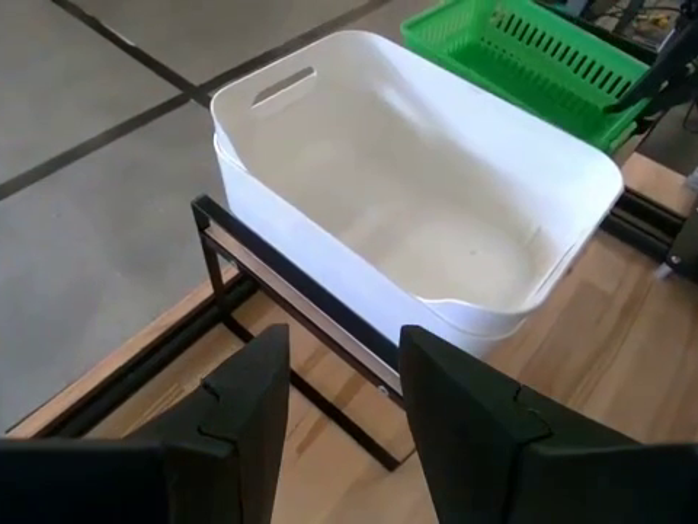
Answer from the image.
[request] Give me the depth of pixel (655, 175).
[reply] 67.4 centimetres
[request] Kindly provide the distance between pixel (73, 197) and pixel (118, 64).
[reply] 90.0 centimetres
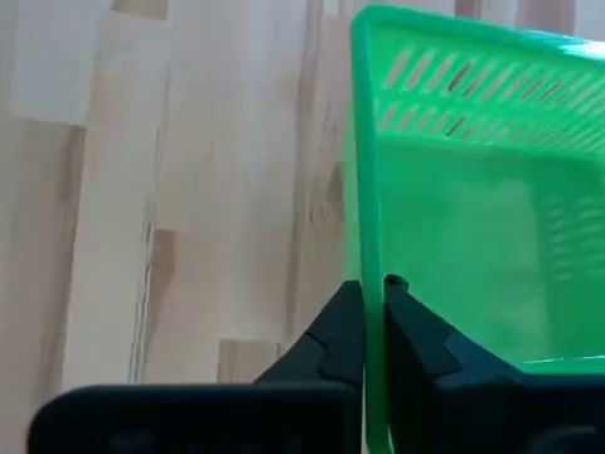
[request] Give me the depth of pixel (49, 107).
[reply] 24.7 centimetres
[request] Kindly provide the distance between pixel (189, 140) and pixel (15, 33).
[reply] 11.5 centimetres
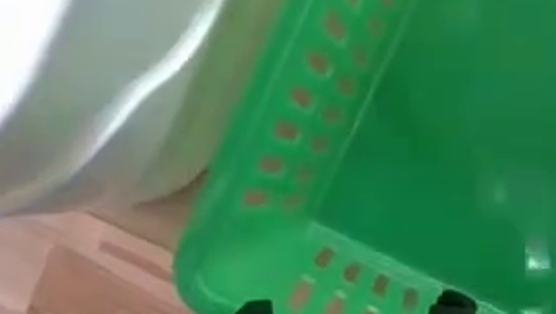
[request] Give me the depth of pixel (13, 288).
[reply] 32.8 centimetres
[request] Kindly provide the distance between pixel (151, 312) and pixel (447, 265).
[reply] 14.5 centimetres
